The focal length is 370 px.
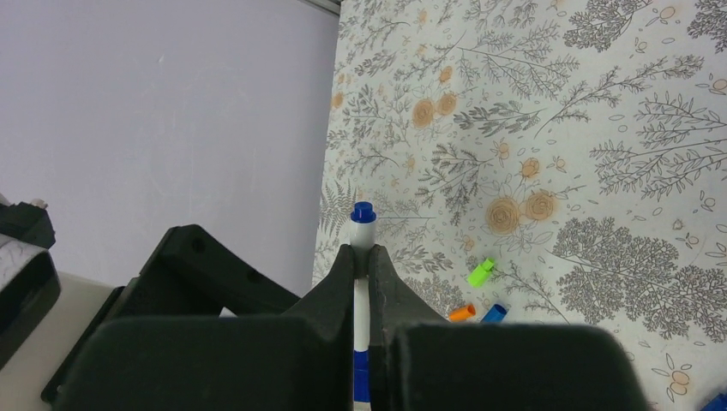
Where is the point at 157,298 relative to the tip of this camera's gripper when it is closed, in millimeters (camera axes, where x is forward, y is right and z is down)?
(23, -98, 23)

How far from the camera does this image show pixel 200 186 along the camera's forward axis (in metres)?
0.599

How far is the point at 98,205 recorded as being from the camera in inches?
20.29

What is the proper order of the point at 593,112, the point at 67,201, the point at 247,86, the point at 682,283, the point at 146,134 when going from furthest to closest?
the point at 247,86 → the point at 146,134 → the point at 67,201 → the point at 593,112 → the point at 682,283

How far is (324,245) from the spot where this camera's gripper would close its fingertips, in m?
0.521

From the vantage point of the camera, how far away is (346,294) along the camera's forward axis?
9.5 cm

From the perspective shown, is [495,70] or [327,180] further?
[327,180]

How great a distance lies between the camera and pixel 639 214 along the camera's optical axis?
0.289 m

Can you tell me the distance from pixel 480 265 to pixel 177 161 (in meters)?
0.474

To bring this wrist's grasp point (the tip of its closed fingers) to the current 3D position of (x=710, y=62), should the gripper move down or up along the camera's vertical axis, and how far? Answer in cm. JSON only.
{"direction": "up", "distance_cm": 12.4}

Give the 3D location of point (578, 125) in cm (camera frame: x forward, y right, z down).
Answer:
(33.2, 19.0, -7.6)

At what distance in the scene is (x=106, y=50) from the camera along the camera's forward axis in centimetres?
50.9

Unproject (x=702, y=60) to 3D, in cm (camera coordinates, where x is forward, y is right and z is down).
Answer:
(26.6, 24.3, -10.8)

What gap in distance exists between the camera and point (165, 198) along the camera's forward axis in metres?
0.569

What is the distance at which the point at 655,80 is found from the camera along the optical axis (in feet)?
0.944

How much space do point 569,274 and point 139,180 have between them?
22.44 inches

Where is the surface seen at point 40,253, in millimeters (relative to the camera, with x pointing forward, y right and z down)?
(133, -118, 16)

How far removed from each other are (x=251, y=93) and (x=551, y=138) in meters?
0.493

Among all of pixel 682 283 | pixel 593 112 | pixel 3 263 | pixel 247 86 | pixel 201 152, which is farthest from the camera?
pixel 247 86

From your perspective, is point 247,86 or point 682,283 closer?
point 682,283

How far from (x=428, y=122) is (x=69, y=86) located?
0.478m

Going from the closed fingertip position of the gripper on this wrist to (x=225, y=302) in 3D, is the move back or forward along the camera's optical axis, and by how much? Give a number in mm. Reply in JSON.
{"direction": "forward", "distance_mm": 43}

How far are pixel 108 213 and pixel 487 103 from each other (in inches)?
20.84

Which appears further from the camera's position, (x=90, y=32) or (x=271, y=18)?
(x=271, y=18)

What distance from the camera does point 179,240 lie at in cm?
17.9

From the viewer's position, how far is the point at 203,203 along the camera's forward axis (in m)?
0.604

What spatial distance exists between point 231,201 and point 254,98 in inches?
7.22
